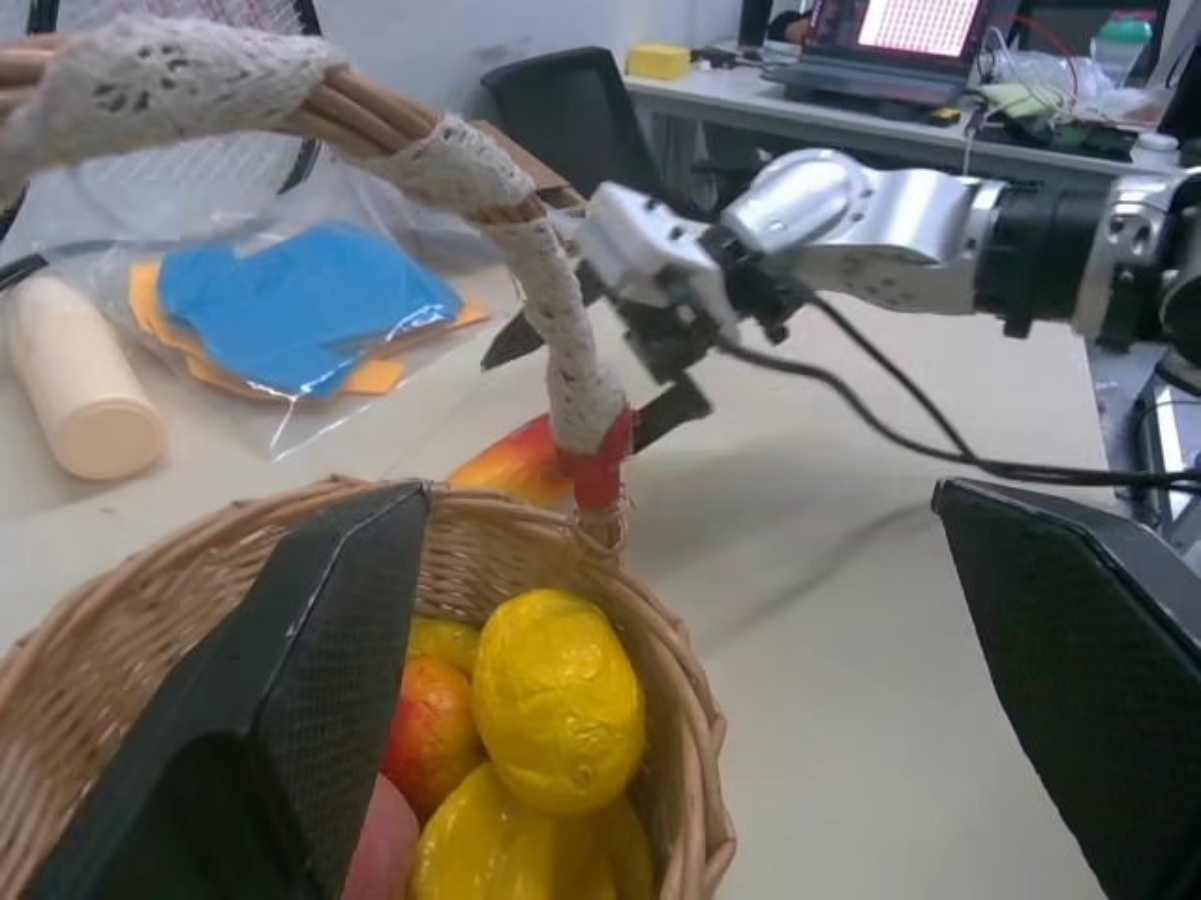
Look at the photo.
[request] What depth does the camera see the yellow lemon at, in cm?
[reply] 19.9
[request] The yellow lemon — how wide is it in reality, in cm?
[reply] 4.6
